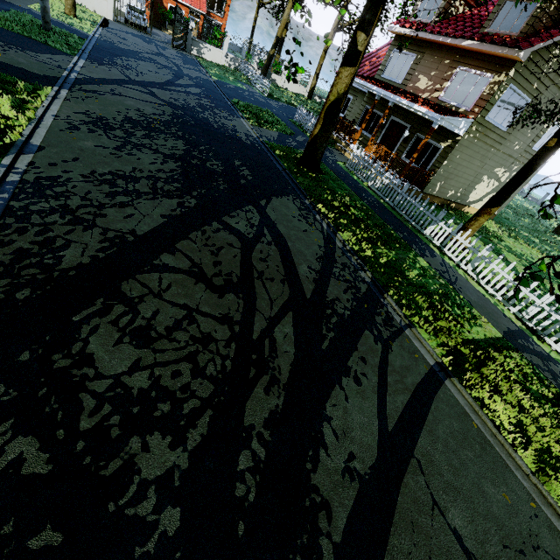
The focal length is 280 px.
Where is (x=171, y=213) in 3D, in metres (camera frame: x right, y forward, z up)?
(-2.18, 5.64, 1.33)

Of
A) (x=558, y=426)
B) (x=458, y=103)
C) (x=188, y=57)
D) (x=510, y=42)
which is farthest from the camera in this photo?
(x=188, y=57)

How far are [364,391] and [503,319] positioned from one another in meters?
5.90

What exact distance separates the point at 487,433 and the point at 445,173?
44.0 feet

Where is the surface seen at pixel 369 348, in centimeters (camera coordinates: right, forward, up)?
(155, 485, -119)

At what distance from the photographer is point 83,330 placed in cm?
324

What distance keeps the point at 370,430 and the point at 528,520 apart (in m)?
2.27

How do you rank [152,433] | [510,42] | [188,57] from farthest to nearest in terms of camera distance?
[188,57]
[510,42]
[152,433]

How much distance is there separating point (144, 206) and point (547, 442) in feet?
27.2

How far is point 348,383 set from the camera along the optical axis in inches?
161

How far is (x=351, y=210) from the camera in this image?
383 inches

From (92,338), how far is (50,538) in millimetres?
1757

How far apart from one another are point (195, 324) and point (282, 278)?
80.7 inches

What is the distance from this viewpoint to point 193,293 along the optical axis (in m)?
4.28

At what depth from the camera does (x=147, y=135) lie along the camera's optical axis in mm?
8148

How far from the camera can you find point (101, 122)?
7621 mm

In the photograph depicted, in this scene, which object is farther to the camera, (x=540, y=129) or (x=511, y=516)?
(x=540, y=129)

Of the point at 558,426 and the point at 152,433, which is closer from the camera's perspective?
the point at 152,433

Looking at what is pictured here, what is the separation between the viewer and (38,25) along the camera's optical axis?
12305 mm

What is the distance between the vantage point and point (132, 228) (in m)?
4.87

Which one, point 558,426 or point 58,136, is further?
point 58,136

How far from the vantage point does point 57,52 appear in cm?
1077

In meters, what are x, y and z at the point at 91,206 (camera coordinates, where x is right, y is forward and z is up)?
(-3.31, 4.91, 1.30)
